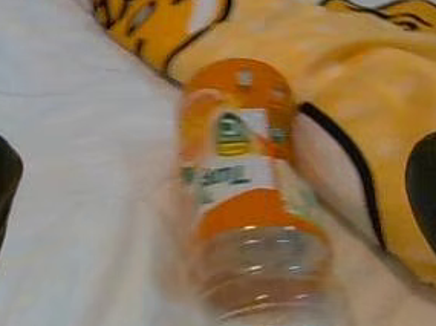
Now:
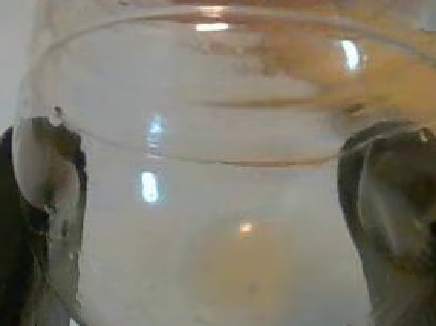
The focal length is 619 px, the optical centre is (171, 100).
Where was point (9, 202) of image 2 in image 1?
on the gripper
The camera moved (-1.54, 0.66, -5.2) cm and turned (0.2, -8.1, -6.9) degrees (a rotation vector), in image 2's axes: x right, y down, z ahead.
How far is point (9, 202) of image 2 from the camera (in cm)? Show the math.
Same point in image 1: it moves with the camera, so can't triangulate
Estimated depth ~ 7.4 cm
